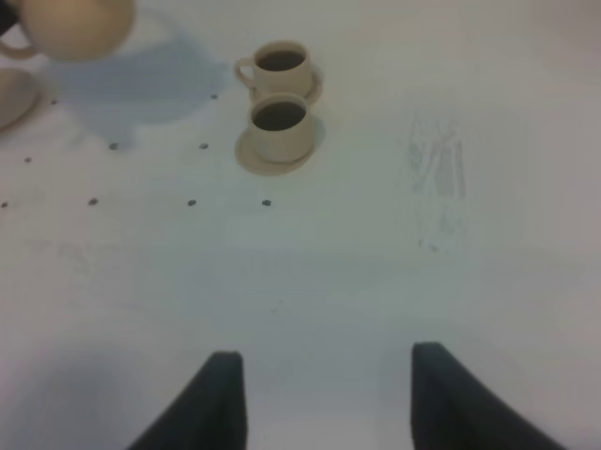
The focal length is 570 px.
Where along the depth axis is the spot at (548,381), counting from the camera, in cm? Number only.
34.4
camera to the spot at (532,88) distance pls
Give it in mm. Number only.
523
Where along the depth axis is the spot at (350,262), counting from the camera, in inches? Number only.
16.5
